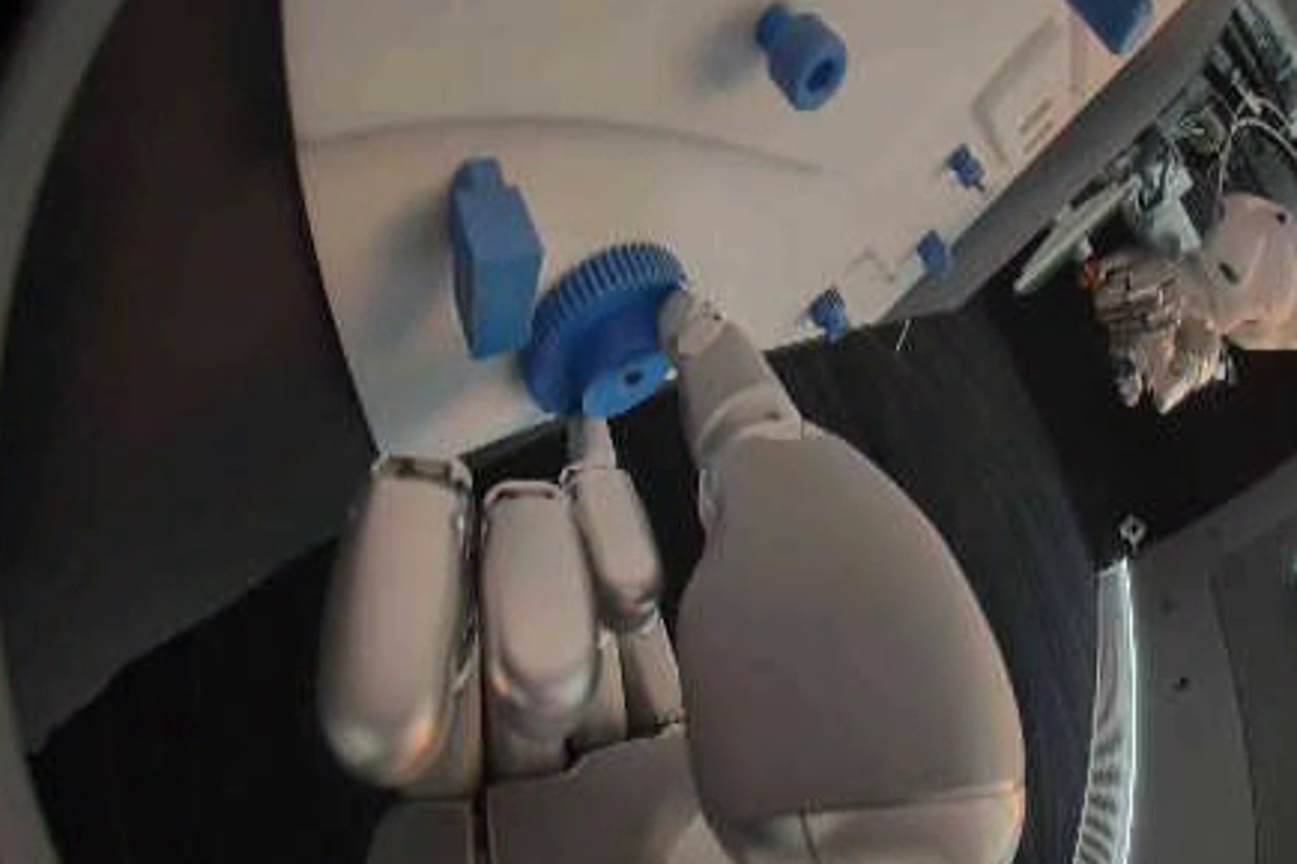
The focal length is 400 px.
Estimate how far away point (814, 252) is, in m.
0.174
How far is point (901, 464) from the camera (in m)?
0.882
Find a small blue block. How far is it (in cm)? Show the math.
Location: (491, 252)
Endpoints: (489, 161), (505, 355)
Size in the image = √((505 - 489)² + (355 - 161)²) = 195 px
Real size ≈ 3.2 cm
Distance from the camera = focal length × real size / size in the image = 400 × 3.2 / 195 = 6.6 cm
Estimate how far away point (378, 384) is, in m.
0.088
